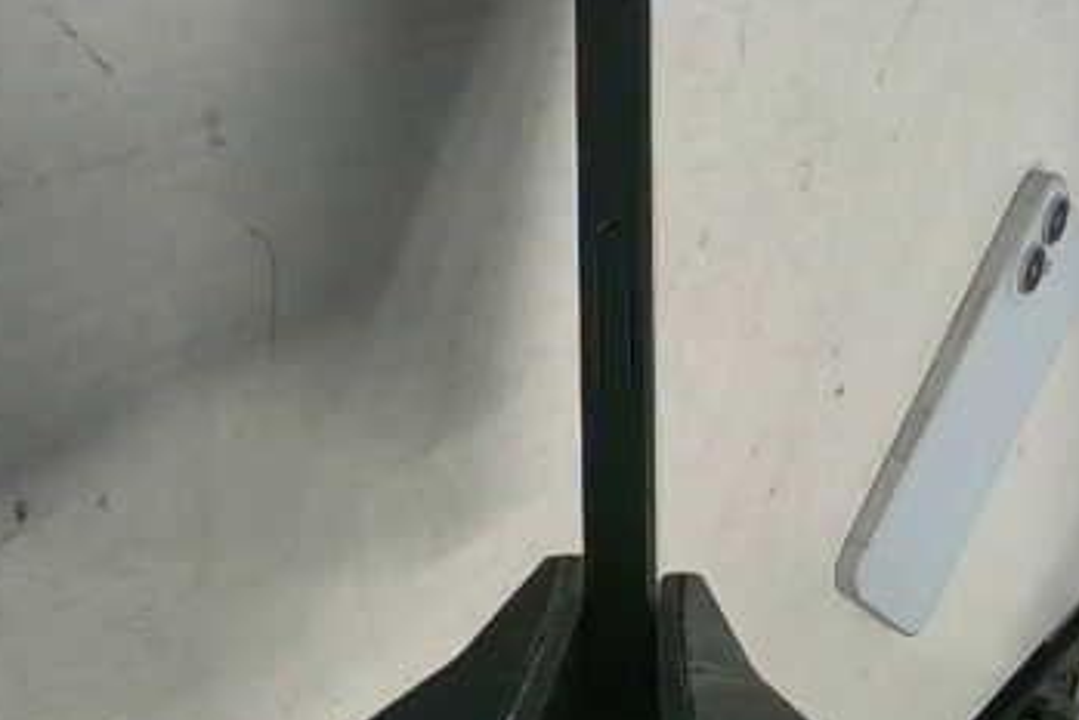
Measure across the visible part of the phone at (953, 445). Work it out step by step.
Actual size ≈ 14.4 cm
Endpoints: (871, 614), (1072, 203)
Apparent size = √((1072 − 871)² + (614 − 203)²) = 458 px
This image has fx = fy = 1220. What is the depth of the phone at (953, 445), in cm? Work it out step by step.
Depth = focal length × actual size / apparent size = 1220 × 14.4 / 458 = 38.4 cm
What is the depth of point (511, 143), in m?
0.20
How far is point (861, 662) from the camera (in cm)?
39.7
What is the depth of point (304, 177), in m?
0.18
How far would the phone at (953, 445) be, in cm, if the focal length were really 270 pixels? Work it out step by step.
Depth = focal length × actual size / apparent size = 270 × 14.4 / 458 = 8.5 cm
